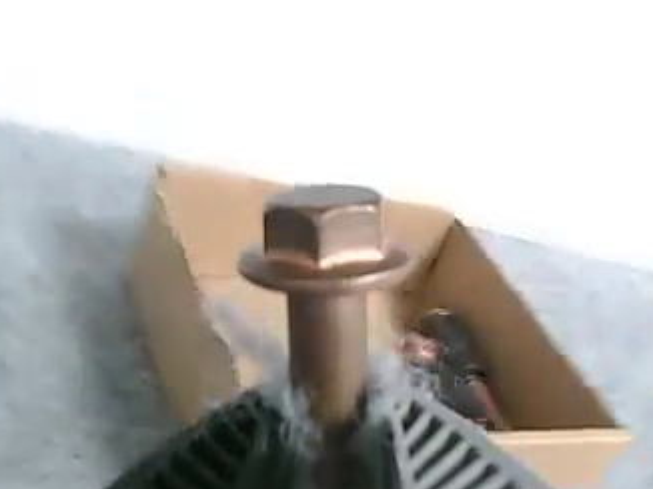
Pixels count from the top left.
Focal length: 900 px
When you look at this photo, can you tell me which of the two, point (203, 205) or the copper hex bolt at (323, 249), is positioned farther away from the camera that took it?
point (203, 205)
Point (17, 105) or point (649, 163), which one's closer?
point (17, 105)
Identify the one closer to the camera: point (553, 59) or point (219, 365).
point (219, 365)
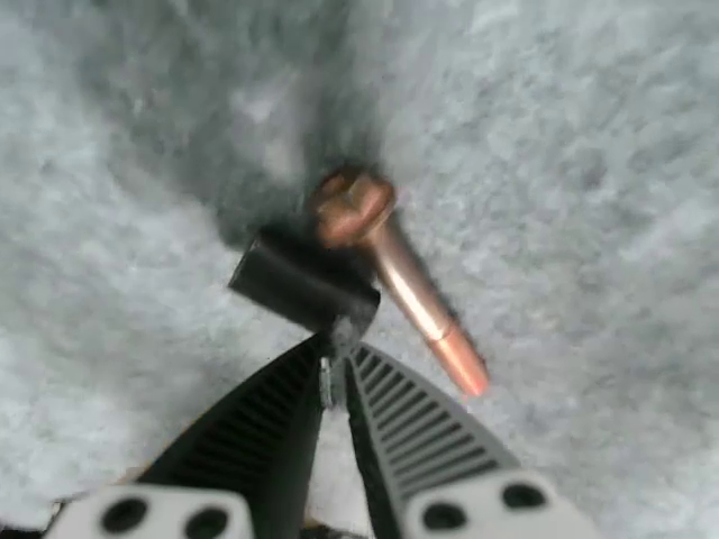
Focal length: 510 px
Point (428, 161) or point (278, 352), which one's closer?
point (428, 161)
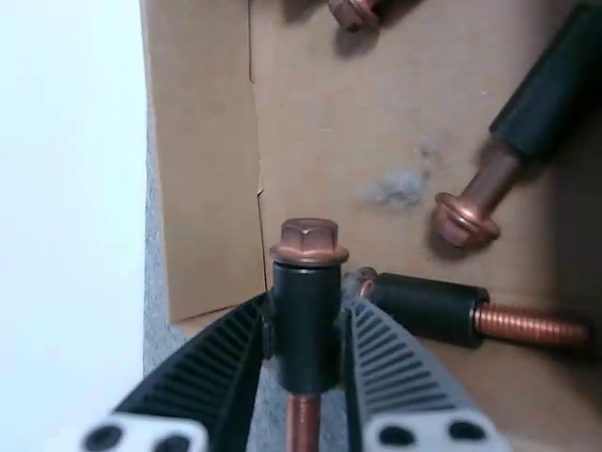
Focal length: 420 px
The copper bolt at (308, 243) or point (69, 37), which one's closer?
the copper bolt at (308, 243)
